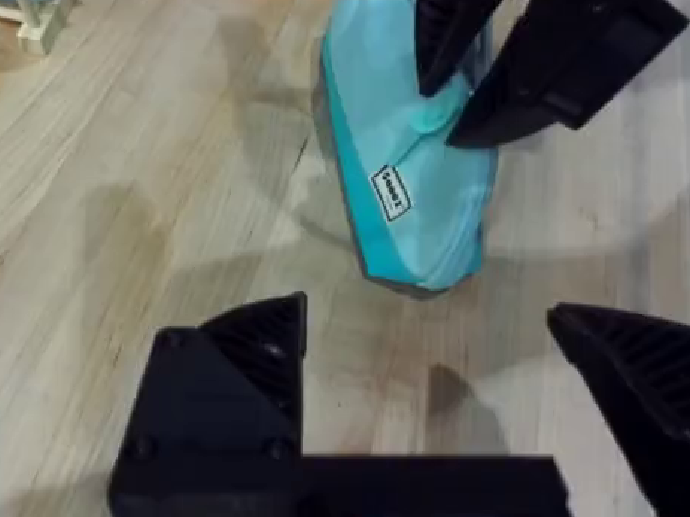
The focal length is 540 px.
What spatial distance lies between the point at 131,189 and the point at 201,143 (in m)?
0.056

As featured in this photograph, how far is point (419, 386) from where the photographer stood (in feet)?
1.032

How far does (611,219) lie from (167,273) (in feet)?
1.004

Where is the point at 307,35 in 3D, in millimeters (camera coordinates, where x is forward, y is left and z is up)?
(419, 29, 172)

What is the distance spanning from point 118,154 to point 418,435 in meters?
0.252

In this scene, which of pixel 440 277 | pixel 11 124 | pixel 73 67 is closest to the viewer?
pixel 440 277

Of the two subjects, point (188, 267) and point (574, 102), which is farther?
point (188, 267)

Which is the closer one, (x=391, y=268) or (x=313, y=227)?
(x=391, y=268)

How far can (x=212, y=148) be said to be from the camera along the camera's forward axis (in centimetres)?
35.7

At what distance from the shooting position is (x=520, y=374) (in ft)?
1.084

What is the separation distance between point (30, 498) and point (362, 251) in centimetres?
22.0

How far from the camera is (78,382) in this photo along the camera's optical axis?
10.95 inches

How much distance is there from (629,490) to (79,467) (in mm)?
297

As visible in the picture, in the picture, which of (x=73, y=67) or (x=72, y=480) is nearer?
(x=72, y=480)

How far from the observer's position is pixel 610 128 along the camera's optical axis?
43.7 cm

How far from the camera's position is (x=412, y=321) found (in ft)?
1.089

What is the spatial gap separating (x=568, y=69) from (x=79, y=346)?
268 millimetres

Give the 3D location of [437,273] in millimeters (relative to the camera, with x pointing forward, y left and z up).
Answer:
(307, -51, -8)

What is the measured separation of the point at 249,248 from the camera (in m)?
0.331

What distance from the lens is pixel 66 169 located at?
330 mm

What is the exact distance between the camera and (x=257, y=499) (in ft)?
0.341

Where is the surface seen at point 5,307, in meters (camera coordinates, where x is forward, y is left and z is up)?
(0.287, 0.187, -0.027)

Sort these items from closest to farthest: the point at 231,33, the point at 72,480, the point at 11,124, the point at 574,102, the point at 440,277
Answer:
1. the point at 574,102
2. the point at 72,480
3. the point at 440,277
4. the point at 11,124
5. the point at 231,33
